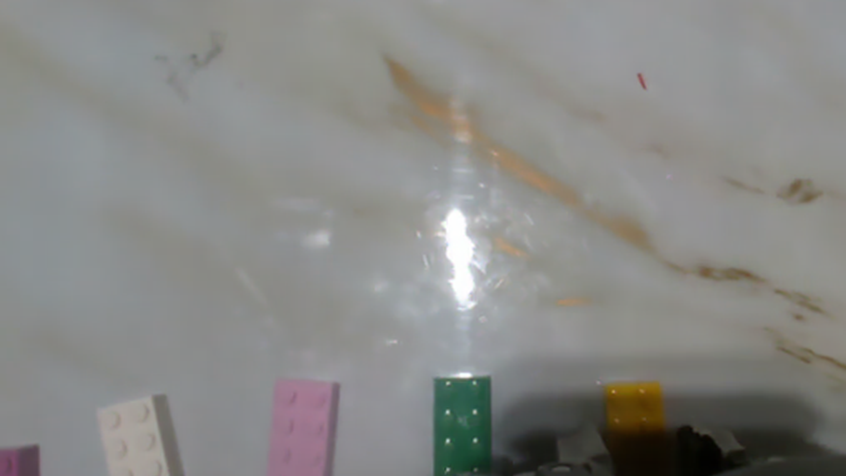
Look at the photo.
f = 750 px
I'd like the distance from the camera to the yellow block at (635, 398). Answer in a sentence. In camera coordinates, the yellow block at (635, 398) has a depth of 21.8 cm.
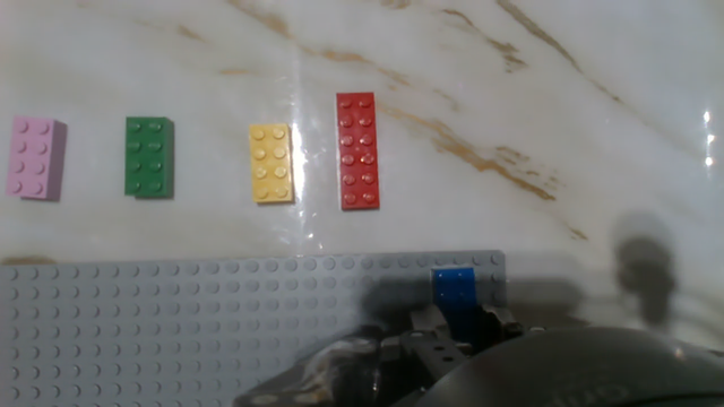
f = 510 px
I'd like the distance from the camera to the yellow block at (269, 137). Answer in a sentence. In camera coordinates, the yellow block at (269, 137) has a depth of 21.1 cm.
